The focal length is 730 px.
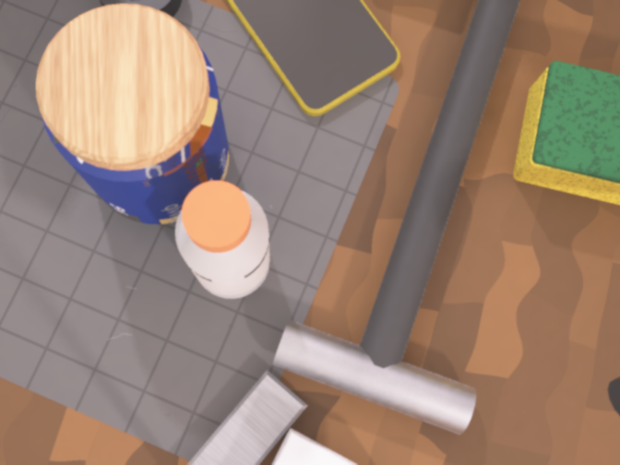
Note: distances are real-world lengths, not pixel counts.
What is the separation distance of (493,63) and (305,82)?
0.371 ft

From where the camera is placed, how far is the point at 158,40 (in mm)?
337

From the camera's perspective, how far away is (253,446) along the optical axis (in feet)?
1.320

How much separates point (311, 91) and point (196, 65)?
128 millimetres

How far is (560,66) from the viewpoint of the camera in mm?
427

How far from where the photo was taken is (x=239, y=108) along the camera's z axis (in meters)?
0.456

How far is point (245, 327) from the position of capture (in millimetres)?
427

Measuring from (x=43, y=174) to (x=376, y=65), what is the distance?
0.215 metres

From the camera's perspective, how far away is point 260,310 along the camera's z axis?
430 mm

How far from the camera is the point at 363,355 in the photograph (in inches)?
15.88

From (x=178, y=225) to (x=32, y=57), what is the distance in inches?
7.41

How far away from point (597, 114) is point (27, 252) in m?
0.340

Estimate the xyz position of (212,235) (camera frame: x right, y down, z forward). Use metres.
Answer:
(-0.042, 0.001, 0.317)

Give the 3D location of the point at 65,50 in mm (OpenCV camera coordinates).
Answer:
(-112, -84, 334)

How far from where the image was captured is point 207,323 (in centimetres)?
42.7

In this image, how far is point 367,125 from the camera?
45.7cm

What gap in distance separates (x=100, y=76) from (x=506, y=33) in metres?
0.251

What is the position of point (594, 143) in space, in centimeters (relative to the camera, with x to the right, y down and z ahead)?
(16.0, -5.0, 41.8)
